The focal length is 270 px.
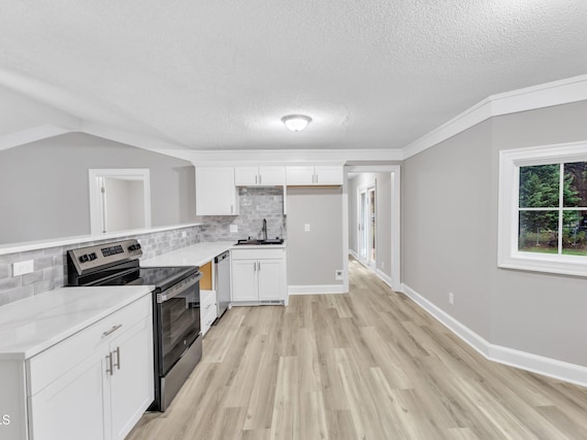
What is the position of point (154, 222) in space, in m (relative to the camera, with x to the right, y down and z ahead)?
(-2.15, 0.03, 4.34)

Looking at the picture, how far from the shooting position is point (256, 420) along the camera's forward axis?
1.82 metres

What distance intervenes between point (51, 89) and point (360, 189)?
237 inches

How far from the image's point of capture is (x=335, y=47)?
167 cm

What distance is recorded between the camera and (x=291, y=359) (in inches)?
100

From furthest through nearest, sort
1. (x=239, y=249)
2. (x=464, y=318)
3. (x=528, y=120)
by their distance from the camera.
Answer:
(x=239, y=249), (x=464, y=318), (x=528, y=120)

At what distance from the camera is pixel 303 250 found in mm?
4492

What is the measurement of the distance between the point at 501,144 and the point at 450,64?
994 millimetres

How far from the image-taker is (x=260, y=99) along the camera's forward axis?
2.45 metres

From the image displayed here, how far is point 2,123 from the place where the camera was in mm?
3546

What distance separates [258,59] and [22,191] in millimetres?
4338

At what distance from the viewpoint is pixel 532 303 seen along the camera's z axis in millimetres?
2211

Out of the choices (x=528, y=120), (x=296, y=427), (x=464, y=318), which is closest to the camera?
(x=296, y=427)

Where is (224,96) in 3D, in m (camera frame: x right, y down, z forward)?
(-0.59, -1.08, 2.40)

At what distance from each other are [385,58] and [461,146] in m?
1.63

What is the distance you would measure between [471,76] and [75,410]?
3125 mm

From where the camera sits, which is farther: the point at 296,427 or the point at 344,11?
the point at 296,427

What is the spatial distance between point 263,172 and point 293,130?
3.87ft

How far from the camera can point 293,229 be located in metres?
4.48

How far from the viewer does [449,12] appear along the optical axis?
4.48 ft

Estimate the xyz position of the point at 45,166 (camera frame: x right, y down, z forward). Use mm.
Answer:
(-3591, -781, 4146)

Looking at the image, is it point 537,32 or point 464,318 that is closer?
point 537,32

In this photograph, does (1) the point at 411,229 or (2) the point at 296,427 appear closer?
(2) the point at 296,427
